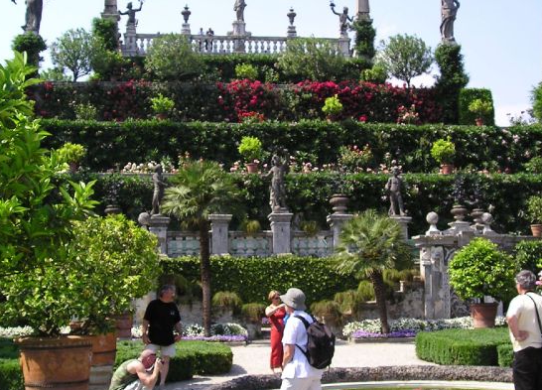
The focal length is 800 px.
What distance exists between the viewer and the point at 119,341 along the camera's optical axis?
47.4 feet

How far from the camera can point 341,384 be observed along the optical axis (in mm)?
10919

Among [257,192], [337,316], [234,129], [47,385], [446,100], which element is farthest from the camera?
[446,100]

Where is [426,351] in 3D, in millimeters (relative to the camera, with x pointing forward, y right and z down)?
(14780, 2851, 2879)

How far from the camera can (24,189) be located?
608cm

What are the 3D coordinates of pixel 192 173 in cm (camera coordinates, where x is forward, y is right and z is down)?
(1881, -185, -51)

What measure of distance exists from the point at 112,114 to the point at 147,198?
1015 centimetres

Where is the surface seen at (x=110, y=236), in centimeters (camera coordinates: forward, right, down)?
(1132, -227, 59)

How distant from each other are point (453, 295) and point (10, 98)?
1671 cm

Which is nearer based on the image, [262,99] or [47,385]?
[47,385]

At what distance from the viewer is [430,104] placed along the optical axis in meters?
38.4

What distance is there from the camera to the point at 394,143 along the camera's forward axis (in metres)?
33.2

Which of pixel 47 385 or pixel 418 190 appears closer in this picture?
pixel 47 385

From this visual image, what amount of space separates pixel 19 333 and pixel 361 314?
822 centimetres

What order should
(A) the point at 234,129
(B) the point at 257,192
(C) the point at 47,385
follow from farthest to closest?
(A) the point at 234,129
(B) the point at 257,192
(C) the point at 47,385

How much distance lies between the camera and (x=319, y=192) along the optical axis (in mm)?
26756

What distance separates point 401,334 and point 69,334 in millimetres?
11410

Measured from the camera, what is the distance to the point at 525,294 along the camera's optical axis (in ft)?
24.3

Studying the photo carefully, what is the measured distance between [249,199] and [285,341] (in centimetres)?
1945

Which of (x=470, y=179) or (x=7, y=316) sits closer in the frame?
(x=7, y=316)

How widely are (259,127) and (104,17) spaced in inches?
601

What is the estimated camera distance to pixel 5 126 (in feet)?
19.4

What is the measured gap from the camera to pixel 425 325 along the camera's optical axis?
19.4 meters
